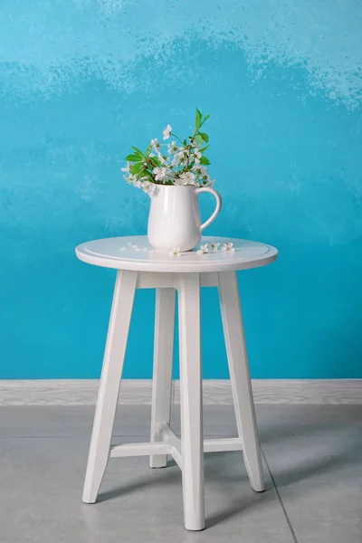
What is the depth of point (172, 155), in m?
1.83
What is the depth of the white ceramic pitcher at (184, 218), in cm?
180.8
